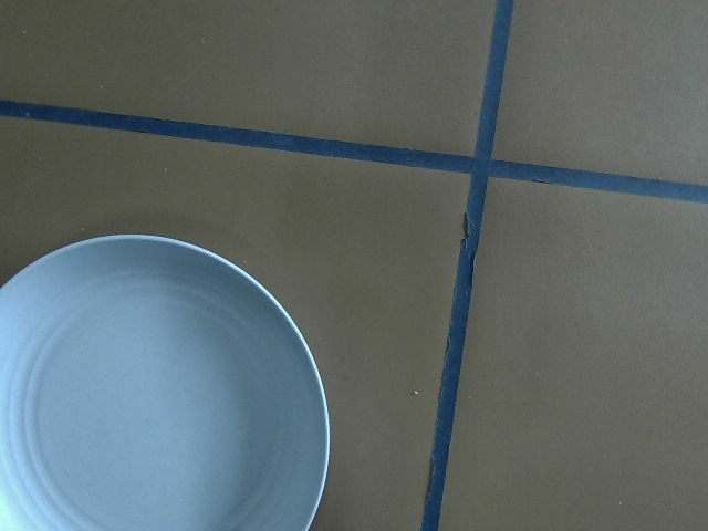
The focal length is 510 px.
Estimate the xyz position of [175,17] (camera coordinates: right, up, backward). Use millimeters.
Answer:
(-112, 154, -318)

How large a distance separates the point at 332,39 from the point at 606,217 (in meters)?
0.198

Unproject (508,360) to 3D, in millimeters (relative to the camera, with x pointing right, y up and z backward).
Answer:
(94, -59, -310)

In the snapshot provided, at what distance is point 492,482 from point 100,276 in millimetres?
267

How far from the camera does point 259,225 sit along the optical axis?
1.039 feet

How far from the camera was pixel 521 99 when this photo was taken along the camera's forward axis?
1.010ft

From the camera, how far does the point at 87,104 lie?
1.055ft

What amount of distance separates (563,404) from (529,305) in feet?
0.207

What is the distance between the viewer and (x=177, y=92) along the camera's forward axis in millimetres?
319

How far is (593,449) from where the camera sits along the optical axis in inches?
12.13

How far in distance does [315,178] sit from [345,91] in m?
0.057

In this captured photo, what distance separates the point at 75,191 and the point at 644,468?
15.35 inches

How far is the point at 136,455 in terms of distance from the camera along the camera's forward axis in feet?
1.023

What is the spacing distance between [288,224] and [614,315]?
20.5cm

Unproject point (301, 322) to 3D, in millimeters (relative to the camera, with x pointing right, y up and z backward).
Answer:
(-33, -36, -316)

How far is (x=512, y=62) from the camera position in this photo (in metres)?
0.308

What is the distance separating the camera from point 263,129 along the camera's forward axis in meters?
0.316

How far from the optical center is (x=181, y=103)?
1.045ft
